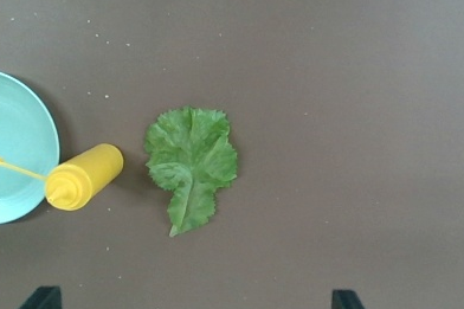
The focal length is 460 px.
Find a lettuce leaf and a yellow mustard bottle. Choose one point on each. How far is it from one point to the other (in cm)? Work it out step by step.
Lettuce leaf: at (193, 155), depth: about 57.9 cm
Yellow mustard bottle: at (77, 179), depth: about 45.2 cm
Gap in the image plane: about 10.6 cm
Depth gap = 57.9 - 45.2 = 12.7 cm
Straight-line distance = sqrt(gap in the image plane^2 + depth gap^2) = sqrt(10.6^2 + 12.7^2) = 16.5 cm
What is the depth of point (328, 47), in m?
0.572
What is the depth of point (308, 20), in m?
0.568
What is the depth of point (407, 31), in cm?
56.7
